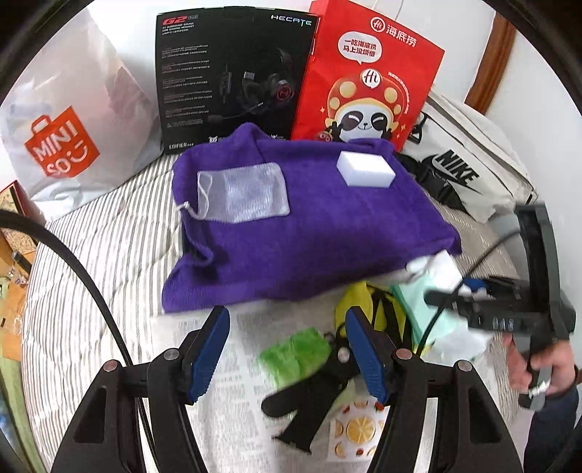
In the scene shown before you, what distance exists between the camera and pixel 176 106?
234mm

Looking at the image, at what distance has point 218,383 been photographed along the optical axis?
0.150 meters

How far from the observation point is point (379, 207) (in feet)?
0.967

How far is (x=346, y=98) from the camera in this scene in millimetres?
276

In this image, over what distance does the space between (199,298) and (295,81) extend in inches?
12.03

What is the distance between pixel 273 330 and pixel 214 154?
225mm

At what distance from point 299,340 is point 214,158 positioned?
23.6 cm

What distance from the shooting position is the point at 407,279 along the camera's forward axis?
0.234 meters

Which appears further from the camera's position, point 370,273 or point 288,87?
point 288,87

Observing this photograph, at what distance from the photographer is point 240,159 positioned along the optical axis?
0.880ft

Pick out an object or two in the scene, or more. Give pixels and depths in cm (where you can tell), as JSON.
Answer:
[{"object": "Miniso bag", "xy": [65, 145]}, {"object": "newspaper", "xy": [233, 399], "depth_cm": 14.5}, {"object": "white sponge block", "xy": [366, 170], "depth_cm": 29.2}, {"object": "white mesh pouch", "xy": [241, 191]}, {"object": "purple towel", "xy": [310, 233], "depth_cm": 24.5}, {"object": "green cloth", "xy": [296, 355], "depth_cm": 15.7}]

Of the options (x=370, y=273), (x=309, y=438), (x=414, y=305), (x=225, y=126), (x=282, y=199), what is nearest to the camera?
(x=309, y=438)

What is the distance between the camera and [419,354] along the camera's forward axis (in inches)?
6.30

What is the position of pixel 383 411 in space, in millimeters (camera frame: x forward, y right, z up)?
(149, 87, -143)

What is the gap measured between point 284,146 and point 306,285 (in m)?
0.207

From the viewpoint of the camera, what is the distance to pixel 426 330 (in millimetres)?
166

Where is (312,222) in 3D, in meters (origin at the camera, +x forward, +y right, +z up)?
(0.255, 0.029, 0.035)
